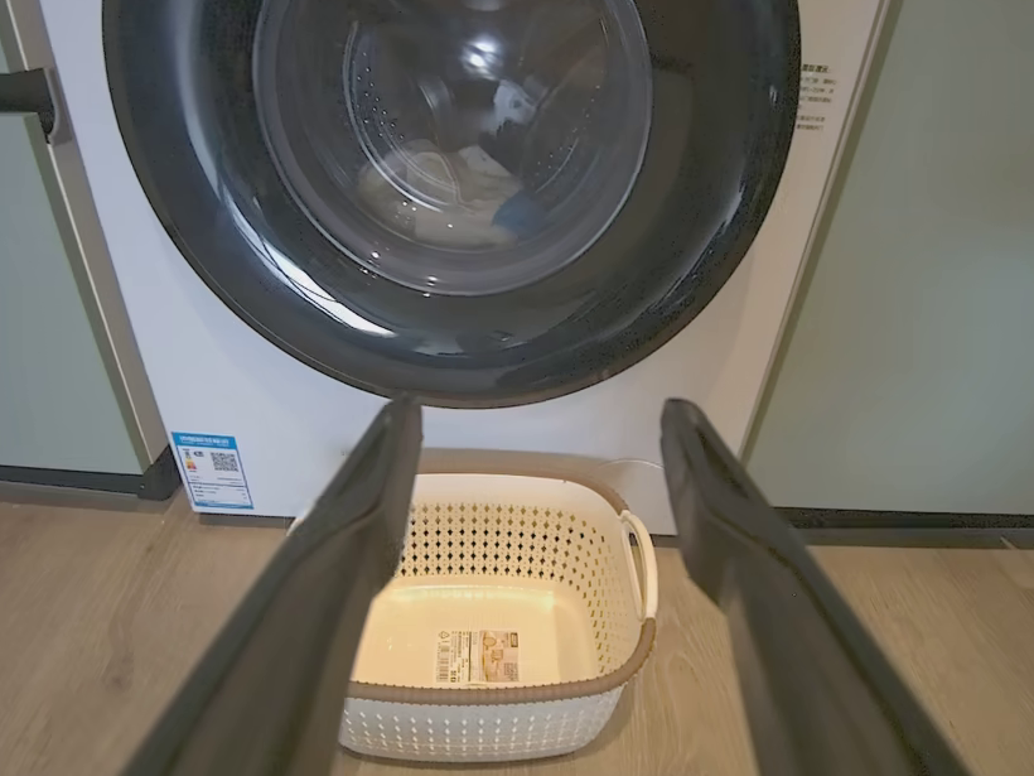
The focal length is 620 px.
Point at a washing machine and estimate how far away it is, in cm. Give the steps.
Pixel: (459, 109)
Endpoints: (97, 211), (819, 211)
Size in the image = 819 - 97 = 722 px
True size ≈ 60.3 cm
Distance = focal length * true size / size in the image = 620 * 60.3 / 722 = 51.8 cm
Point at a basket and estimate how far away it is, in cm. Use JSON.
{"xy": [510, 630], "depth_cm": 63.6}
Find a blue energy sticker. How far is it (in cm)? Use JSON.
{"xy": [207, 453], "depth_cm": 65.5}
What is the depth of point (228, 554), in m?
0.700
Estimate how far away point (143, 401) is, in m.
0.622
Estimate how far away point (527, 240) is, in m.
0.530
